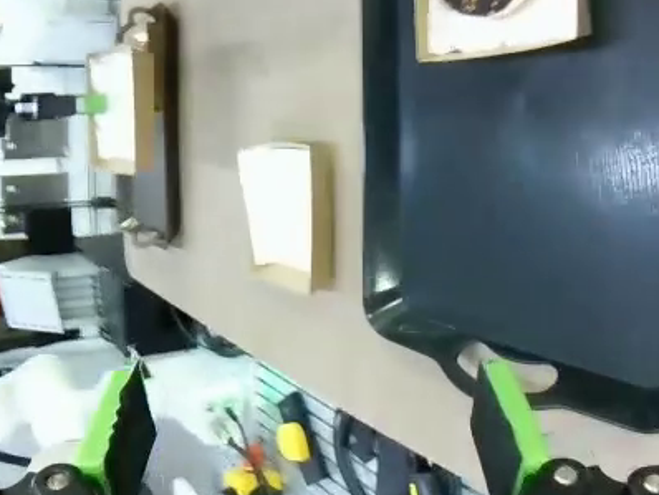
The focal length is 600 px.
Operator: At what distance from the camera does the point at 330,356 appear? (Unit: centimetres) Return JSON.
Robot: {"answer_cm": 61.0}
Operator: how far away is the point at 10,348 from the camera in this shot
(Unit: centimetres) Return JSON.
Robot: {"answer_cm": 380.7}
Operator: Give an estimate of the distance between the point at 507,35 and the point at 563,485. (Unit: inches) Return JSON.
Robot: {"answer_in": 12.9}
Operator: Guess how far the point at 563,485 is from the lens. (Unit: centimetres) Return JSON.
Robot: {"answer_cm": 9.0}
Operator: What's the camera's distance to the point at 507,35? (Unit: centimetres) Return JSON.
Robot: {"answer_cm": 35.6}
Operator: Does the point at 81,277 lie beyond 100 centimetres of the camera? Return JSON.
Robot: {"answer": true}
